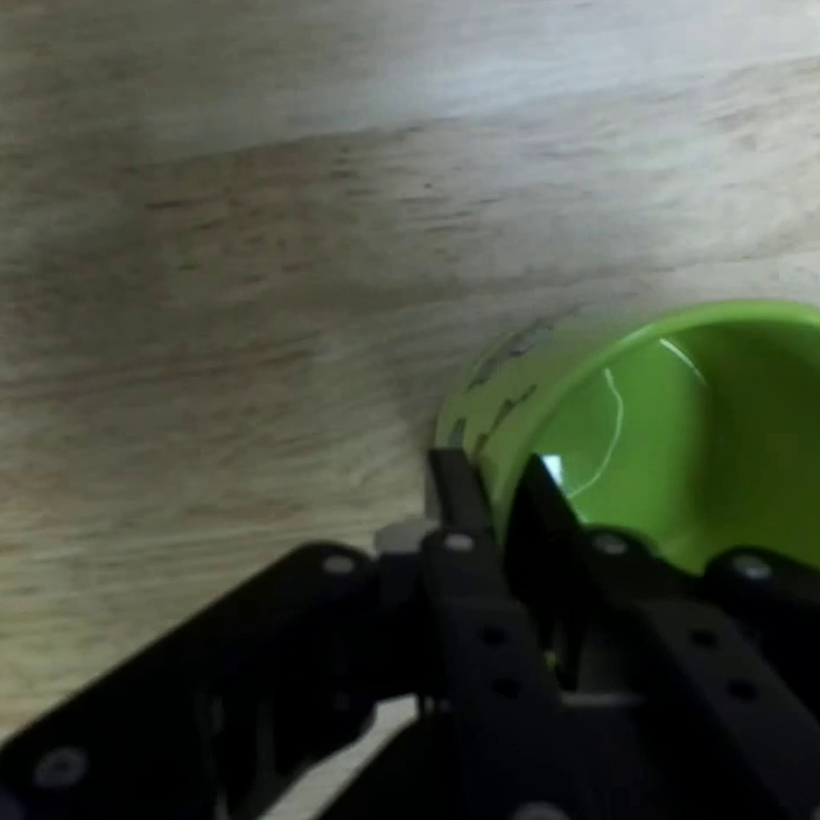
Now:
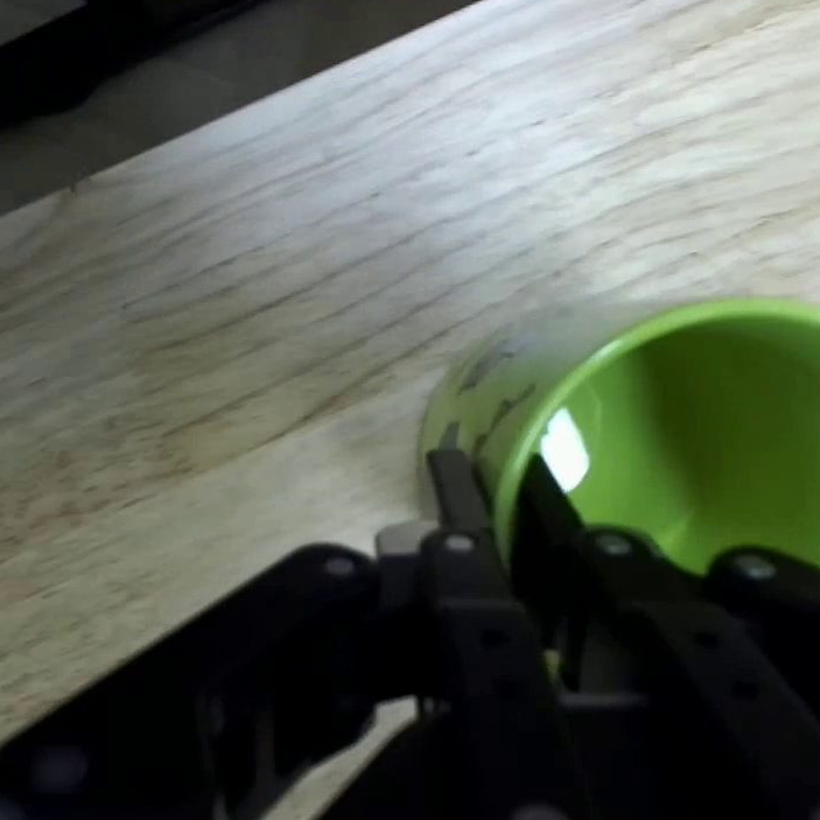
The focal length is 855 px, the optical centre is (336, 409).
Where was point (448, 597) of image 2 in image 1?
on the gripper
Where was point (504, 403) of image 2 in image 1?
moved
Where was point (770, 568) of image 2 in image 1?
on the gripper
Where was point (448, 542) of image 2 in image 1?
on the gripper
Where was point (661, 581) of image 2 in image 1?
on the gripper
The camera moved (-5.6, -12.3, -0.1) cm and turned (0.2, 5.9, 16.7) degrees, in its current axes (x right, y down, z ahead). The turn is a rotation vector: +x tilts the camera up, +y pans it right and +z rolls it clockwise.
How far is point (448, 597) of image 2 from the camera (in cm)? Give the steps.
Match in image 1: it moves with the camera, so can't triangulate
Estimated depth ≈ 10.7 cm
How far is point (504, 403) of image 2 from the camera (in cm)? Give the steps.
Match in image 1: it moved, so can't triangulate
Estimated depth ≈ 16.8 cm
